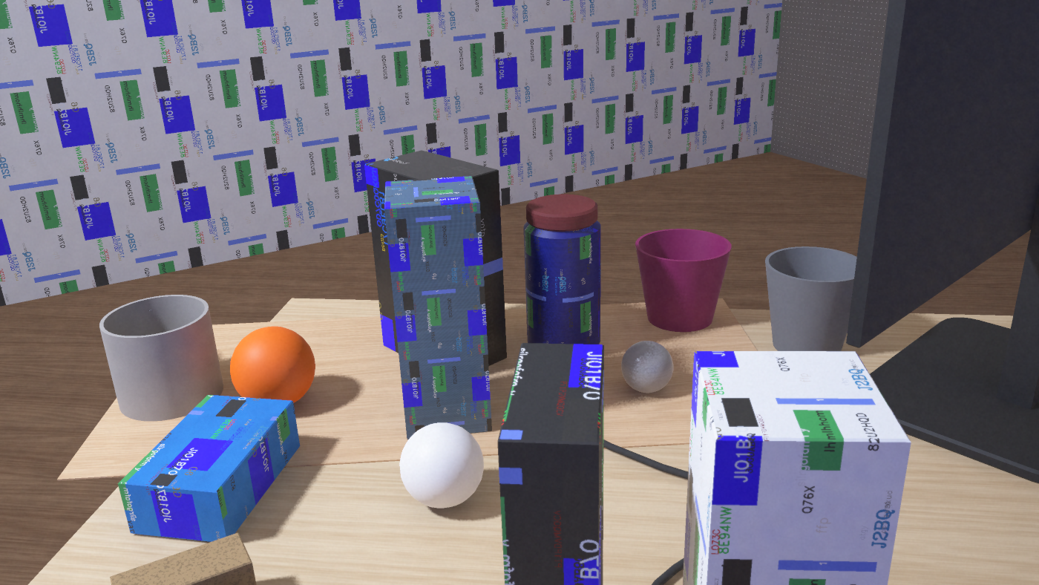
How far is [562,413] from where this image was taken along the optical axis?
0.353 meters

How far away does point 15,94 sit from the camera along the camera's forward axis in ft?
9.113

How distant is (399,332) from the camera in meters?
0.641

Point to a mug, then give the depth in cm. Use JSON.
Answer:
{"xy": [162, 359], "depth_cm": 69.8}

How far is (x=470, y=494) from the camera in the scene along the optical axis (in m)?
0.587

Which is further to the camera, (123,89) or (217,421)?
(123,89)

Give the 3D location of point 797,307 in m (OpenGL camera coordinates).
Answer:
(0.237, -0.013, -0.754)

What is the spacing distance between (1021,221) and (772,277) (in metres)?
0.200

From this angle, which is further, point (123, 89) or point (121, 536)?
point (123, 89)

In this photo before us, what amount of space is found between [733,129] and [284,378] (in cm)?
390.5

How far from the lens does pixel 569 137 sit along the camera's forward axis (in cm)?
384.8

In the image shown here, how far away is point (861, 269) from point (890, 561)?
0.190 m

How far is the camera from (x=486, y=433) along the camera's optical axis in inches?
26.85

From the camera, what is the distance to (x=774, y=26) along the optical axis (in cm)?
421.0

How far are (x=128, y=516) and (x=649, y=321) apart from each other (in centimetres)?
48.7

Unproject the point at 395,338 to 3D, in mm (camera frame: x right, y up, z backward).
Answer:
(-114, -43, -808)

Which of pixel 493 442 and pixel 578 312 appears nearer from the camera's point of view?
pixel 493 442

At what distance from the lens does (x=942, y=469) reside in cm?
62.2
